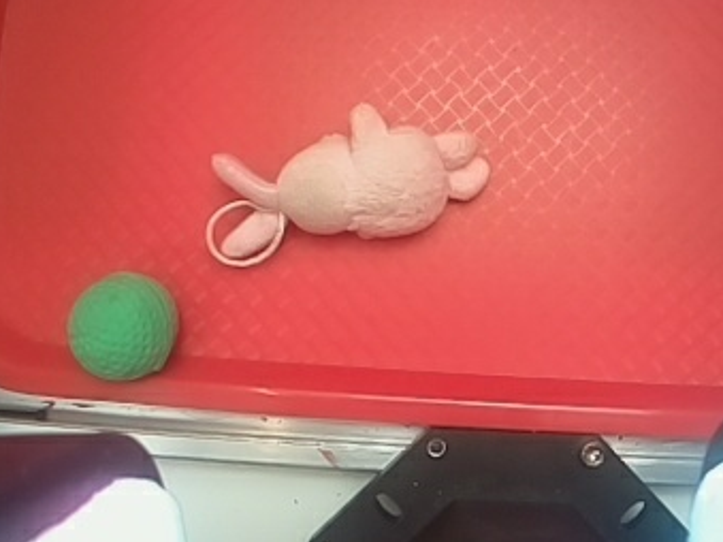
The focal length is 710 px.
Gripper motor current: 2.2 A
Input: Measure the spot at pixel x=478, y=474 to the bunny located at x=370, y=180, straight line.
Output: 13 cm
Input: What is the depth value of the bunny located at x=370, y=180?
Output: That's 28 cm.
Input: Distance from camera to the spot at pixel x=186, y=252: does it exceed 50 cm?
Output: no
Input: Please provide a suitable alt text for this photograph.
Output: A toy rabbit and a textured ball rest on a tray, viewed from a robot's gripper camera.
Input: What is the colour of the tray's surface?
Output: The surface of the tray is red.
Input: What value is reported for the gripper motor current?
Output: The reported gripper motor current is 2.2 A.
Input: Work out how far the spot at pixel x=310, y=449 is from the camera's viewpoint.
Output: The camera is 31 cm from the spot at pixel x=310, y=449.
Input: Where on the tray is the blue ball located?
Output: The ball is green, not blue; it is near the lower left corner.
